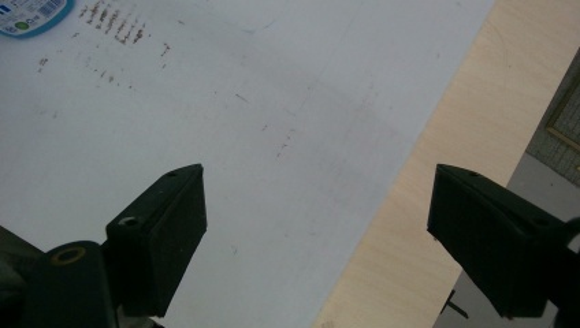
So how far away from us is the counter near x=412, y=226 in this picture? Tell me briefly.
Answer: Maybe 0.326 m.
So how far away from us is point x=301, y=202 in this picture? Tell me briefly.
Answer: Maybe 0.308 m.
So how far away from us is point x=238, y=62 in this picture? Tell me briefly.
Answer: Maybe 0.318 m.
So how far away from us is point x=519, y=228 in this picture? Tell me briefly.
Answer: Maybe 0.066 m.
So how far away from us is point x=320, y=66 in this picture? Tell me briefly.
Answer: Maybe 0.319 m.
